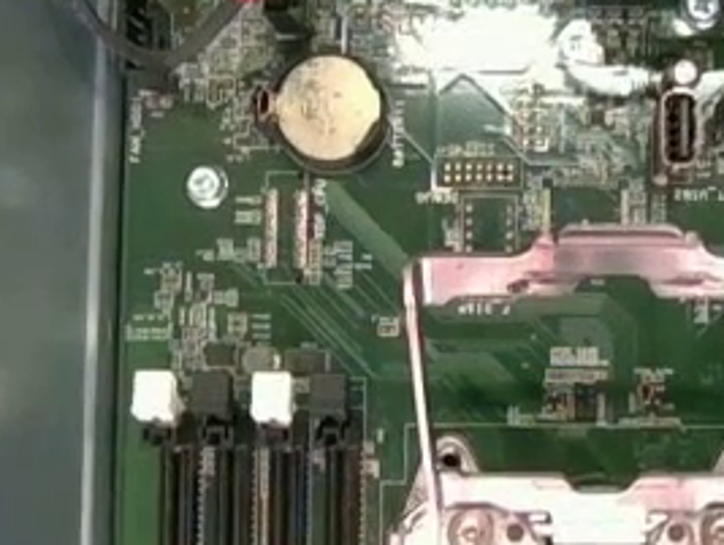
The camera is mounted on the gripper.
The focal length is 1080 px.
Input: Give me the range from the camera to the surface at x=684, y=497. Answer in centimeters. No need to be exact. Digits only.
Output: 19
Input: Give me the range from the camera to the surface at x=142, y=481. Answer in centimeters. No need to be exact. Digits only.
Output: 21
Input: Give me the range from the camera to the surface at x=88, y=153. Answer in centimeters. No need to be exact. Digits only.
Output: 21
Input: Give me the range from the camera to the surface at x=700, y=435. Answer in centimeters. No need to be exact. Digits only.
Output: 20
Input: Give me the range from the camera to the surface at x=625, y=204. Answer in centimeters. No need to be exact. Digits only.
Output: 20
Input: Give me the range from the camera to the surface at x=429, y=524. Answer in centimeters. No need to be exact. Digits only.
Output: 20
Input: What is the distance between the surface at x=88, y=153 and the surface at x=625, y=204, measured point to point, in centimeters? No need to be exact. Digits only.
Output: 10
